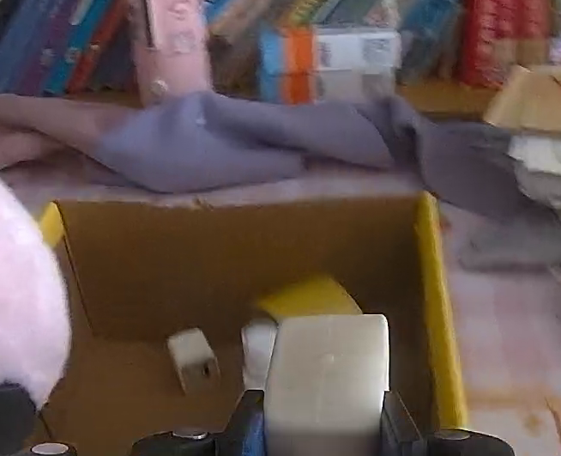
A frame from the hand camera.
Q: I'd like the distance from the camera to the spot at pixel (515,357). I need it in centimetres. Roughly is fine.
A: 41 cm.
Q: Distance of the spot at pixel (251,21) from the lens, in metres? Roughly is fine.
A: 0.72 m.
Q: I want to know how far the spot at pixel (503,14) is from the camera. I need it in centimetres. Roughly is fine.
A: 68 cm.
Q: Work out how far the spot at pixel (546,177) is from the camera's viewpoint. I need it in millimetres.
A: 480 mm.
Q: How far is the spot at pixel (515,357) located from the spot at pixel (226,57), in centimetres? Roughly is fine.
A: 49 cm.
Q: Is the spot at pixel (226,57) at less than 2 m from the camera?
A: Yes.
